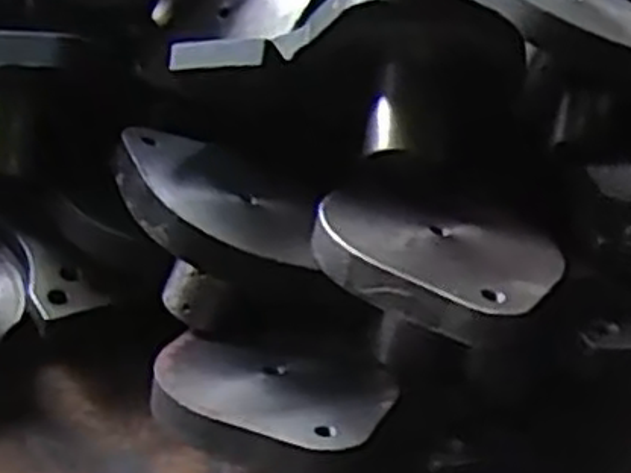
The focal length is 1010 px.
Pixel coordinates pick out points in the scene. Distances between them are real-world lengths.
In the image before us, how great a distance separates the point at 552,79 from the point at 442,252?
0.184 meters

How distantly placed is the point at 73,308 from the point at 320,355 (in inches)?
6.68

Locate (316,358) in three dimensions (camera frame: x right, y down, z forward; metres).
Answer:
(0.000, 0.071, 0.589)

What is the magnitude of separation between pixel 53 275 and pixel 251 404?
0.201 meters

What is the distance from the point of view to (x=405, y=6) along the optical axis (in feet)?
1.798

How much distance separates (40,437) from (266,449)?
0.184 metres

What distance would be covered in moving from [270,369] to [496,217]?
0.516 feet

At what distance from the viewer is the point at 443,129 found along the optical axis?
662mm

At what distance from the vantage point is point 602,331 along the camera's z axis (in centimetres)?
55.4

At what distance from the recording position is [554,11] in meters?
0.601

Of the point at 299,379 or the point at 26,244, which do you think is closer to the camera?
the point at 299,379

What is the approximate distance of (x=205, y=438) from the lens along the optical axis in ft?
1.683

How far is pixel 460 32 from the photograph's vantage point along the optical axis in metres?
0.579

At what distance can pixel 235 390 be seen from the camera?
53.9 cm

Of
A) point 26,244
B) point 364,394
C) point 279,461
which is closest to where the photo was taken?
point 279,461

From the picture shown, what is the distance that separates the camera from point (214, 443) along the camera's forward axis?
51.1 centimetres

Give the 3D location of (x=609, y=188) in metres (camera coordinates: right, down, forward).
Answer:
(0.179, -0.029, 0.625)

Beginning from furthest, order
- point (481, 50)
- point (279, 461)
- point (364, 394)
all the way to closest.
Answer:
point (481, 50), point (364, 394), point (279, 461)

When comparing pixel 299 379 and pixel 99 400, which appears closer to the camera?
pixel 299 379

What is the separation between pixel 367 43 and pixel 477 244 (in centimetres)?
13.0

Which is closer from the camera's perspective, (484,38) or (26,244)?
(484,38)

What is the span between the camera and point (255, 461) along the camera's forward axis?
1.645ft

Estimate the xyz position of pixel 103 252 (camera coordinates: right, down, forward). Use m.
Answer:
(-0.138, 0.010, 0.653)
